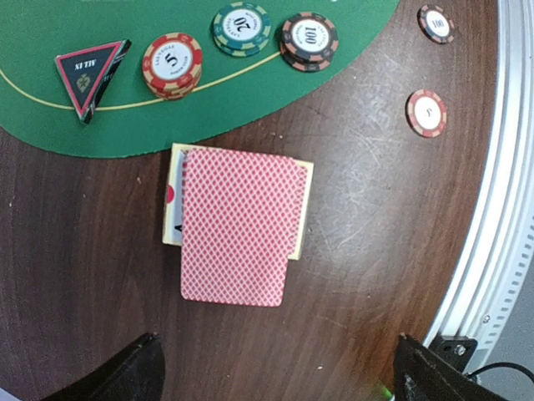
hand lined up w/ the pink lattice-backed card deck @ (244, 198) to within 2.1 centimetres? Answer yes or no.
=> no
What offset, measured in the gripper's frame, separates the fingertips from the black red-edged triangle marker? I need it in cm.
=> The fingertips will meet the black red-edged triangle marker after a gripper-frame move of 13.9 centimetres to the left, 11.4 centimetres up and 11.9 centimetres forward.
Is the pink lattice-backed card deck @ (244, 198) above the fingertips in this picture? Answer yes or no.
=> Yes.
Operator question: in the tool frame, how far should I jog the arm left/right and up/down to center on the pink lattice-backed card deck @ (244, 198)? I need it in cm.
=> The sideways and vertical offset from the gripper's axis to the pink lattice-backed card deck @ (244, 198) is 1.9 centimetres to the left and 2.6 centimetres up.
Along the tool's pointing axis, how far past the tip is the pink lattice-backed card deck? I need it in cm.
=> The pink lattice-backed card deck lies ahead of the gripper tips, along the gripper axis, by 8.4 centimetres.
